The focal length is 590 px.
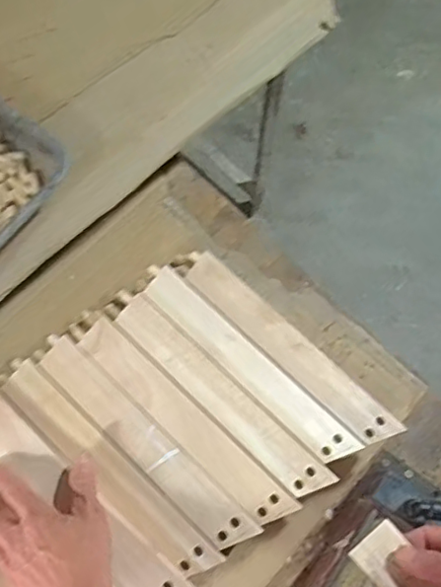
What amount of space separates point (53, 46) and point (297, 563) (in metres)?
0.684

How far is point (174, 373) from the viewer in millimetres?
632

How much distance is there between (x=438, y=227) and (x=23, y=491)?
1245 mm

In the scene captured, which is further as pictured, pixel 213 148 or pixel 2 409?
pixel 213 148

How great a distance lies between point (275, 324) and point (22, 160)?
349 mm

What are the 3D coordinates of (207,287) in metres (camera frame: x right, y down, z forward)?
(-0.014, -0.006, 0.664)

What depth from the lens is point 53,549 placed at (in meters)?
0.499

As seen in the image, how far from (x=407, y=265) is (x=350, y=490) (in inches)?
35.44

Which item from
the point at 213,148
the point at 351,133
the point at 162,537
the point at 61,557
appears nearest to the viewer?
the point at 61,557

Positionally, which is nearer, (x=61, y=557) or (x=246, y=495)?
(x=61, y=557)

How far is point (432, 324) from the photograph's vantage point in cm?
144.8

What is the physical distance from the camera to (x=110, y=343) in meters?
0.641

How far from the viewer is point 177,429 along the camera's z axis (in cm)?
61.3

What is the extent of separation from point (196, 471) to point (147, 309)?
0.593 ft

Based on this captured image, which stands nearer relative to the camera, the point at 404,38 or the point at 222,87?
the point at 222,87

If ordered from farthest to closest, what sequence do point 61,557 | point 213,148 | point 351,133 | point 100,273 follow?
1. point 351,133
2. point 213,148
3. point 100,273
4. point 61,557

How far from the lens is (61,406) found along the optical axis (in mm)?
616

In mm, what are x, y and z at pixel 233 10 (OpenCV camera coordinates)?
(17, -371, 787)

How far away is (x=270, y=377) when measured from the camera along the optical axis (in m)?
0.631

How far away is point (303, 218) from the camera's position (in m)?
1.492

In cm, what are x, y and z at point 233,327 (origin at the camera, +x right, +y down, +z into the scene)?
(1.4, 3.7, 64.7)

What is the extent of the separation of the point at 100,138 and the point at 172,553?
46.7cm

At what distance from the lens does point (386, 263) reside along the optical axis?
1.469 meters
